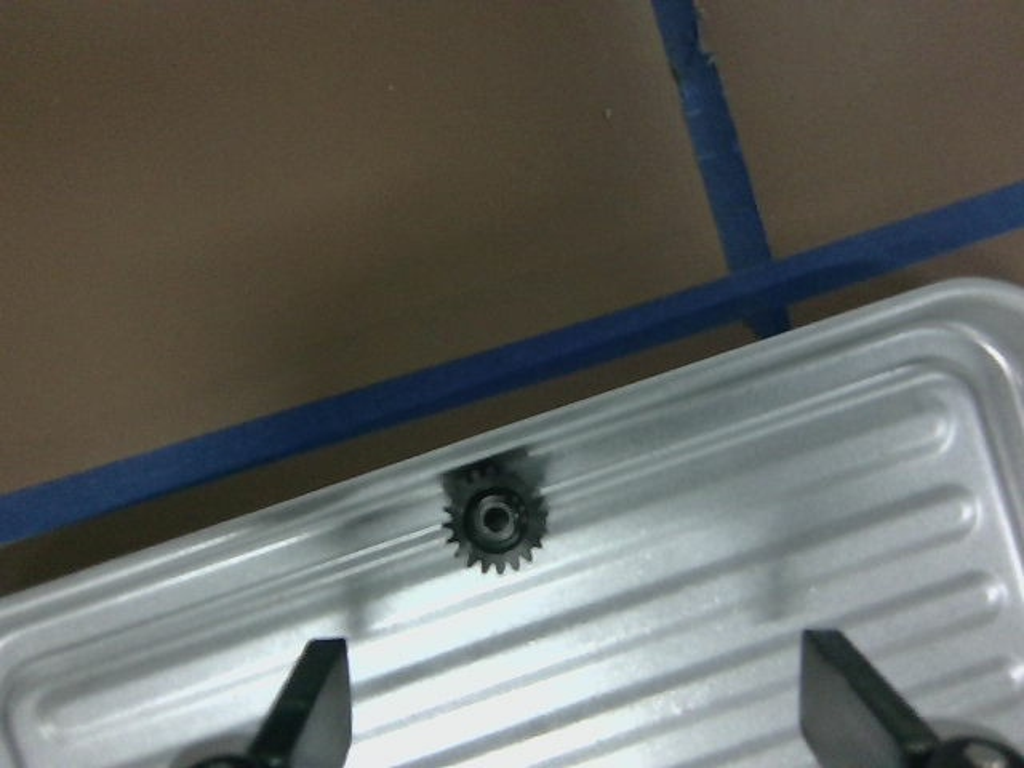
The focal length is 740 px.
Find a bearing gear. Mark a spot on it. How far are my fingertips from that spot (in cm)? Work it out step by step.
Where the fingertips would meet: at (571, 656), depth ≈ 16.0 cm
Bearing gear: at (500, 516), depth ≈ 16.0 cm
Forward = object depth − fingertip depth = 16.0 − 16.0 = 0.0 cm
Right of the fingertips ≈ -1.5 cm
Down from the fingertips ≈ -3.0 cm
Straight-line distance = √(forward² + right² + down²) = √(0.0² + (-1.5)² + (-3.0)²) = 3.4 cm
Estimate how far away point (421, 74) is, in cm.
16.4
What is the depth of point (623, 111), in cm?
16.6
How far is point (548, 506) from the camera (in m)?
0.16
